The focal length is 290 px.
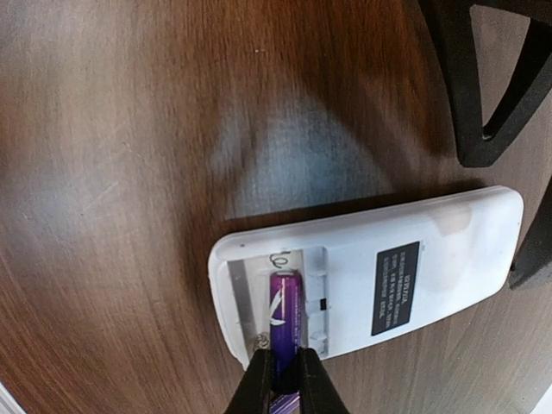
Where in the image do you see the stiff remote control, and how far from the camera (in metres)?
[448, 224], 0.091 metres

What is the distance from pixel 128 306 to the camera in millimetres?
94

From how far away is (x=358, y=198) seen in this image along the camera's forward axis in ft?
0.33

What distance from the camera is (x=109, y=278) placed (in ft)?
0.29

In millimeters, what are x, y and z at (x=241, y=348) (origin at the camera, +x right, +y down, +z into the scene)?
(-13, 49, 91)

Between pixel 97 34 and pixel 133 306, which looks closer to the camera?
pixel 97 34

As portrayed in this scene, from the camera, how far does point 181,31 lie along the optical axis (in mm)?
72

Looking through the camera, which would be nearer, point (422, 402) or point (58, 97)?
point (58, 97)

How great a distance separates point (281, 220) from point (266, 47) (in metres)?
0.06

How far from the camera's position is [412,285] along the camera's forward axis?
0.10m

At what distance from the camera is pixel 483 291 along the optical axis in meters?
0.11

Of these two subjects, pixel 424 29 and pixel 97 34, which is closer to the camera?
pixel 97 34

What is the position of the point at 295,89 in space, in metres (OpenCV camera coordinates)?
(0.005, -0.035, 0.084)

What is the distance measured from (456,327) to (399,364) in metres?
0.04

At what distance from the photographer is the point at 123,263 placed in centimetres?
8.9

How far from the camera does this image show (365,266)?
8.7 cm

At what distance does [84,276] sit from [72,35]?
8.1cm

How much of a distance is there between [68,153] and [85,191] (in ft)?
0.04
